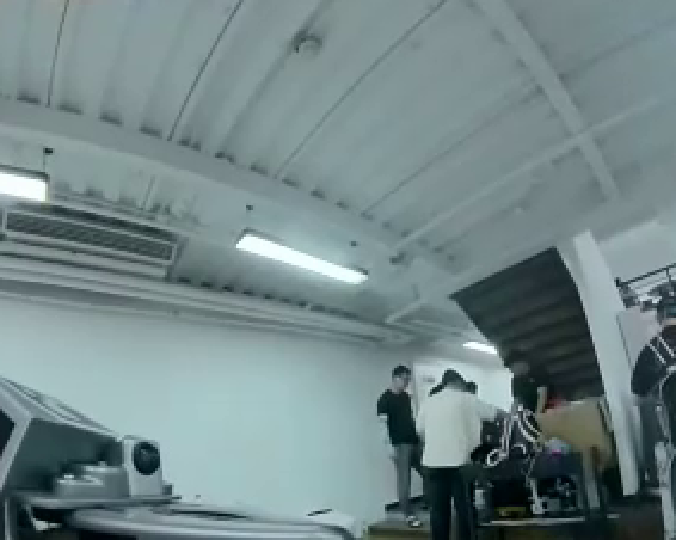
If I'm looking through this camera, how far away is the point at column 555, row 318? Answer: 377 centimetres
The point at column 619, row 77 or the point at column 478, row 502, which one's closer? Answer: the point at column 619, row 77
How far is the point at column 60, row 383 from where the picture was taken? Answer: 251 centimetres
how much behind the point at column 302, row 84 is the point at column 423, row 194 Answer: 86 centimetres
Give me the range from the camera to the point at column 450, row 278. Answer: 360 centimetres
